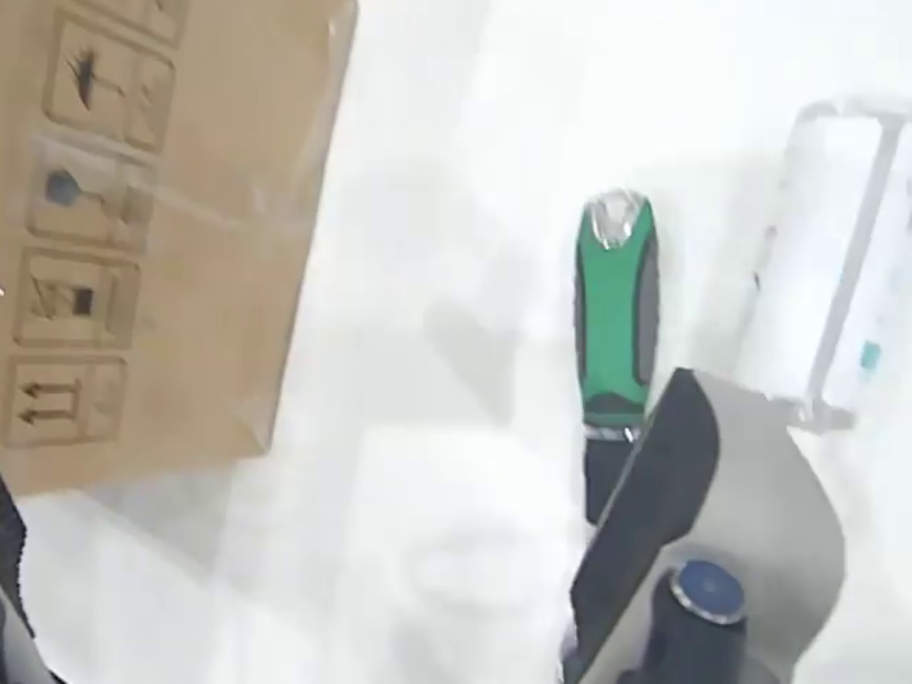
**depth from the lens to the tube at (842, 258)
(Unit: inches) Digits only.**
7.8

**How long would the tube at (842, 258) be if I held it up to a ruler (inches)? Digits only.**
4.0

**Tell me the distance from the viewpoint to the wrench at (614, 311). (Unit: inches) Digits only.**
9.7

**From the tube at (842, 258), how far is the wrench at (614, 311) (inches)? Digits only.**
2.9

